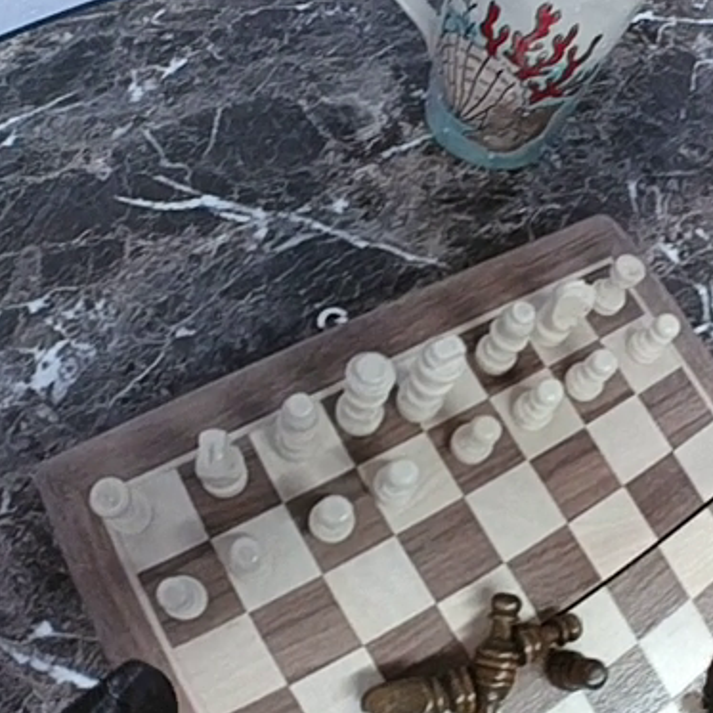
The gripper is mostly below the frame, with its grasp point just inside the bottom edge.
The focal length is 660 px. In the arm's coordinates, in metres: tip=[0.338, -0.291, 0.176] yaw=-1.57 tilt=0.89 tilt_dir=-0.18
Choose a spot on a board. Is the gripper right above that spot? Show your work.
Board: pixel (645, 513)
Going straight down, the gripper lands at: (357, 672)
Error right in the image ≈ 0.117 m
Error up in the image ≈ 0.061 m
Image right, in the arm's axes = (cos(yaw), sin(yaw)) = (cos(-1.57), sin(-1.57)) = (0.001, -1.000)
Image up, in the arm's axes = (-sin(yaw), cos(yaw)) = (1.000, 0.001)
Move = error right × image right + error up × image up = 0.117 × (0.001, -1.000) + 0.061 × (1.000, 0.001) = (0.061, -0.117) m
New position = tip + move = (0.338, -0.291) + (0.061, -0.117) = (0.399, -0.408) m
Distance to move = √(0.061² + (-0.117)²) = 0.132 m
Lined up (within 0.02 m)? 0.132 ≥ 0.02, so no
